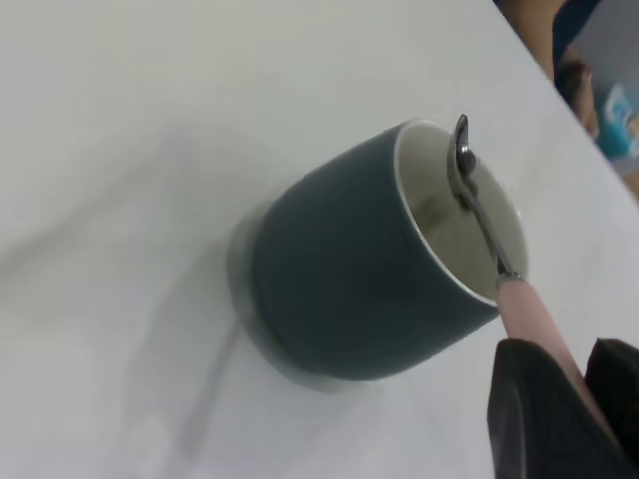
In the real world, how wide is the grey cup (meters)? Digits only.
0.096
Estimate the camera's range to the grey cup. (Unit: meters) Digits only.
0.218
